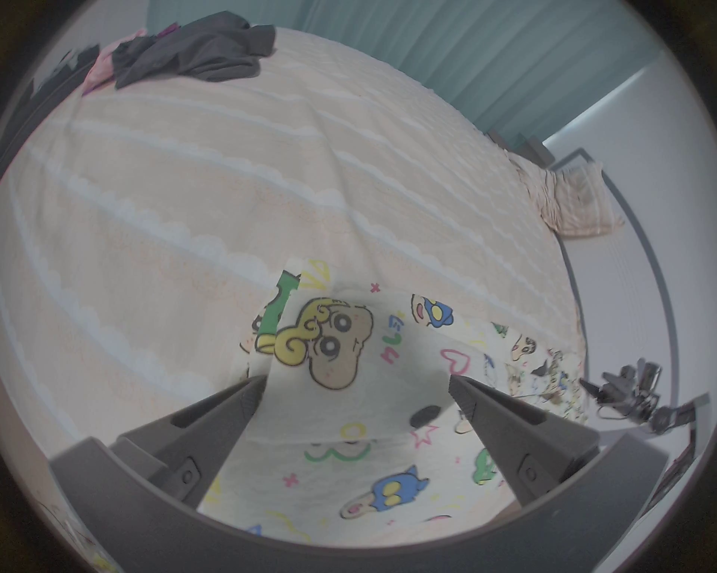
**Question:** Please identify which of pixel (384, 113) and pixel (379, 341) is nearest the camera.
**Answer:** Pixel (379, 341).

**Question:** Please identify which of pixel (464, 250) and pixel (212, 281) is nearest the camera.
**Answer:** Pixel (212, 281).

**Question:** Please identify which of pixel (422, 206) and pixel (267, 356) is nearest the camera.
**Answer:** Pixel (267, 356).

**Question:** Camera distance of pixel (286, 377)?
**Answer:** Approximately 0.069 meters.

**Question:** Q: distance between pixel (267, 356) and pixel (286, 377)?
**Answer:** Approximately 0.019 meters.

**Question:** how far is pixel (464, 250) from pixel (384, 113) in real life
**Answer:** Approximately 0.270 meters.

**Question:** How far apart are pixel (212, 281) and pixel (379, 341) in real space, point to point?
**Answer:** Approximately 0.102 meters.

